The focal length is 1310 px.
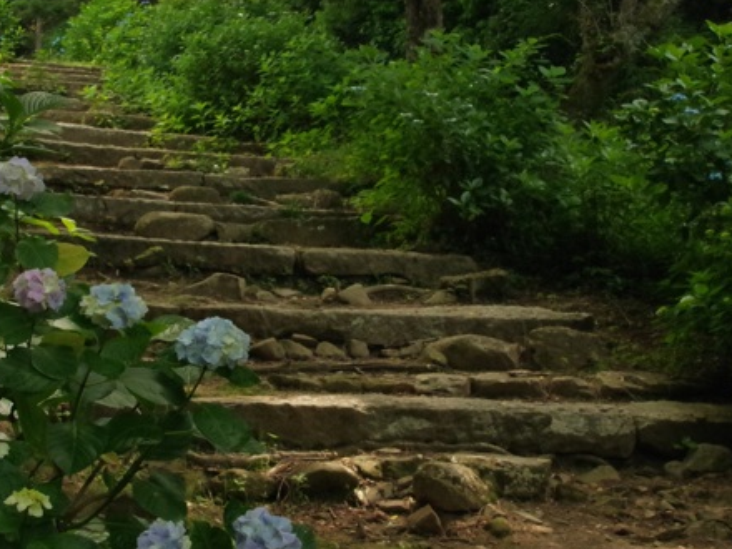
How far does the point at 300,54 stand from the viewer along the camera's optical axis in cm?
1002

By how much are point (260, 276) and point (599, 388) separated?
2.00 metres

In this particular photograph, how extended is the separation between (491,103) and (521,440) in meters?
2.84

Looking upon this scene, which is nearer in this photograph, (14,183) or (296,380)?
(14,183)

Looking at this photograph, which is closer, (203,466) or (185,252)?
(203,466)

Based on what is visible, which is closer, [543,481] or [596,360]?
[543,481]

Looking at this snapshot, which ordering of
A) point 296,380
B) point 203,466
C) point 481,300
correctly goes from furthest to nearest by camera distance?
point 481,300 > point 296,380 > point 203,466

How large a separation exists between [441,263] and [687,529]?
111 inches

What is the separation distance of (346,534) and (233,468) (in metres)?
0.48

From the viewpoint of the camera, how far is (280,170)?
8337mm

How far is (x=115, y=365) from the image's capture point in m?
1.77

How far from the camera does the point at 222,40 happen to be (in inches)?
413

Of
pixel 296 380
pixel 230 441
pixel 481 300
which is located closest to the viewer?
pixel 230 441

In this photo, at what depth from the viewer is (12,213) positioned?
6.44ft

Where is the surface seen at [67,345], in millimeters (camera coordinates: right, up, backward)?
(-430, -102, -1888)

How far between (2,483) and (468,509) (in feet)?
7.86

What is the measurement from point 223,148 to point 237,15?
406 centimetres

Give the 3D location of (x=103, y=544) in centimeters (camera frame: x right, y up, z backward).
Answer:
(-37, -39, -188)

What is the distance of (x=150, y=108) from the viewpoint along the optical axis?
11.0 metres

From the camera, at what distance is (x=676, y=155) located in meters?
5.27

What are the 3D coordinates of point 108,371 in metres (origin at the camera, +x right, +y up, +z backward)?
(-0.35, -0.13, -1.77)

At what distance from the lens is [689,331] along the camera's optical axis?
505 cm

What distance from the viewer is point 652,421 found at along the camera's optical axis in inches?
182
